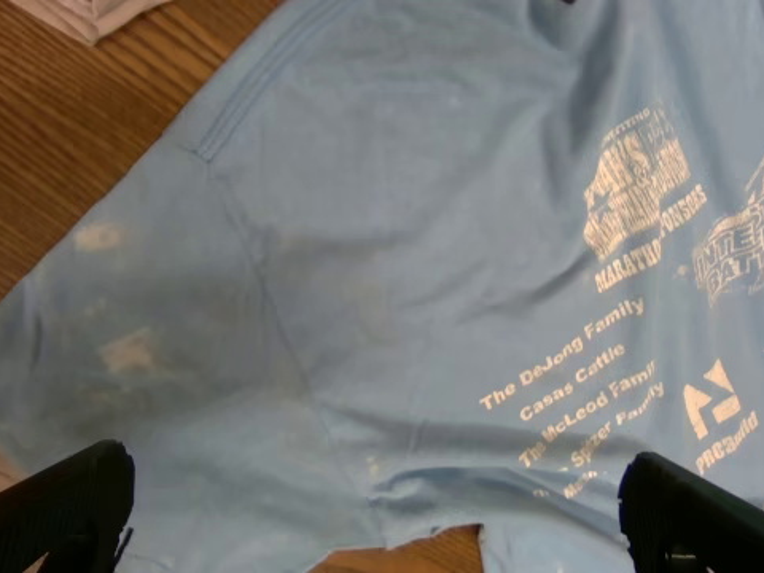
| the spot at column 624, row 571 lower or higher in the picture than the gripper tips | lower |
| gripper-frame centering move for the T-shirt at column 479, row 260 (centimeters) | right 5.3 / down 3.5 |
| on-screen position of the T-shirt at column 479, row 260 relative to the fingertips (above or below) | above |
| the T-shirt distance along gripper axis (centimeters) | 18.2 |
